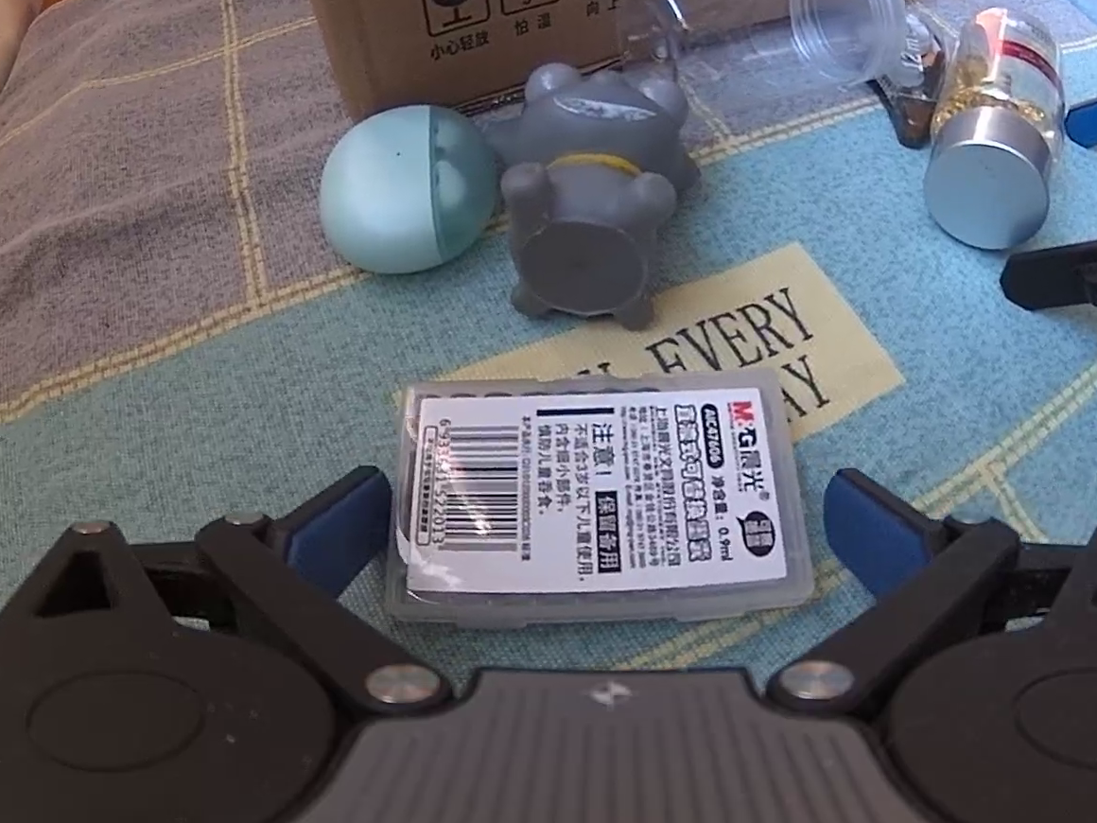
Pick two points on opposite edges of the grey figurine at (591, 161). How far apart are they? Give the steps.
Physical size ≈ 6.2 cm
Edge pixels: (572, 313), (603, 71)
Apparent size = √((603 − 572)² + (313 − 71)²) = 244 px
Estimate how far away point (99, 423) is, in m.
0.16
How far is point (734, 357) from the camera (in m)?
0.18
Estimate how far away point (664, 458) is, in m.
0.15
